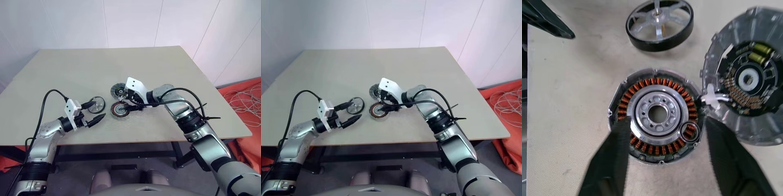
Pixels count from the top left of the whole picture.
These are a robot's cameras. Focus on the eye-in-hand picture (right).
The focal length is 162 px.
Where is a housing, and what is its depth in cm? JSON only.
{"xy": [656, 114], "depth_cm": 15.4}
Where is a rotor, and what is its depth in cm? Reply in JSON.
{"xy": [659, 24], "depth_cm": 18.3}
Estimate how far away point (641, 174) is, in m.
0.153
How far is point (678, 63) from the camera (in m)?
0.201
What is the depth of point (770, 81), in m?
0.102
